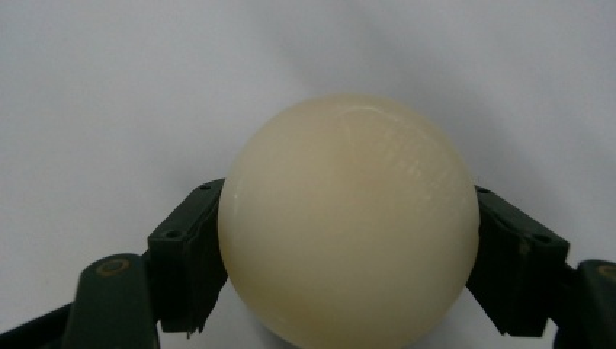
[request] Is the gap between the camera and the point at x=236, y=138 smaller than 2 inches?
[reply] No.
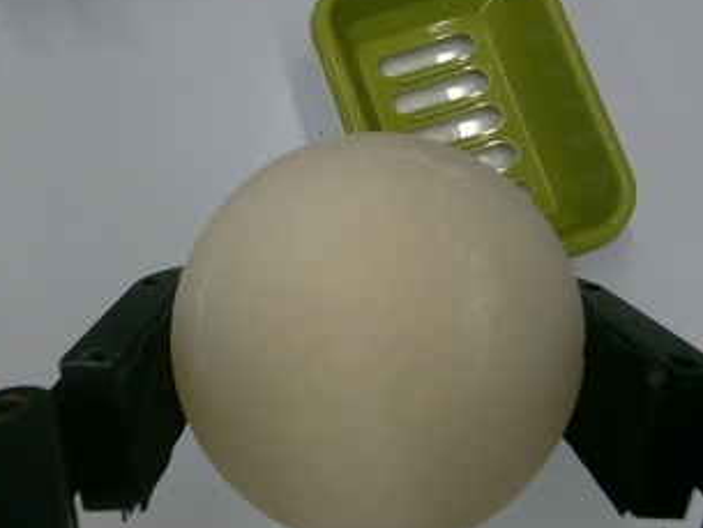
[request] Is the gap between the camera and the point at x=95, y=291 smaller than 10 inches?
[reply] Yes.
